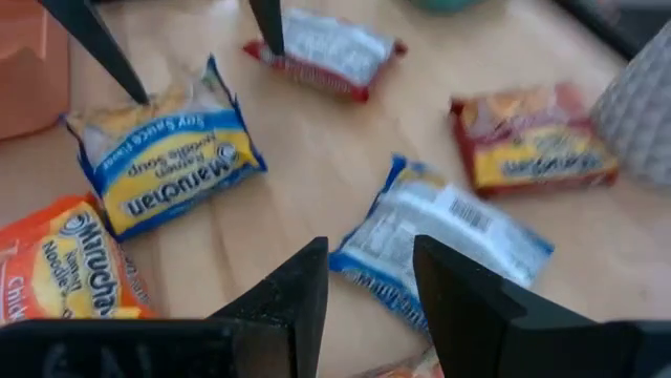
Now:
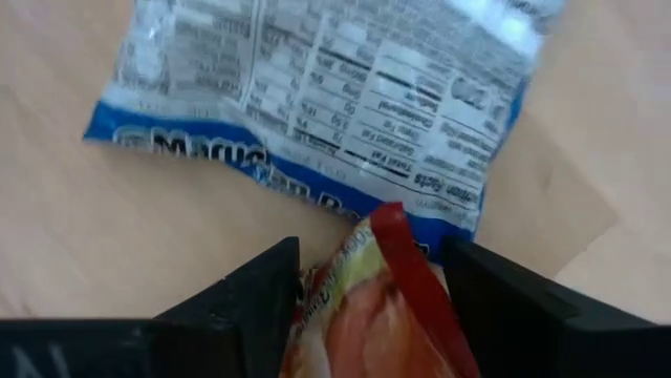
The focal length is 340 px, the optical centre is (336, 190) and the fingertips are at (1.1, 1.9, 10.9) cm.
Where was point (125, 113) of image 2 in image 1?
[355, 260]
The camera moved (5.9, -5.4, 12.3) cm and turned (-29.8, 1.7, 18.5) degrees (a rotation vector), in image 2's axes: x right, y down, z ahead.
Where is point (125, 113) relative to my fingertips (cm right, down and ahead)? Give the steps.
Same point in image 1: (355, 260)
Lens distortion: small
Without the rotation = (355, 260) rotated by (29.8, -1.7, -18.5) degrees = (338, 73)
Shift in x = 338 - 125 = 213 px
Pixels from centre = 338 - 336 = 2 px
Depth = (focal length * move right - pixels from centre * move ahead) / shift = (340 * 5.9 - 2 * 12.3) / 213 = (2006 - 24.6) / 213 = 1981.4 / 213 = 9.3 cm
Right of the camera = (x - centre x) * depth / focal length = (125 - 336) * 9.3 / 340 = -5.8 cm
Down from the camera = (y - centre y) * depth / focal length = (113 - 190) * 9.3 / 340 = -2.1 cm
From the fingertips = (right, down, depth) - fingertips = (-5.8, -2.1, 9.3) - (1.1, 1.9, 10.9) = (-6.9, -4.0, -1.6) cm
Would the fingertips close on that exact spot? no
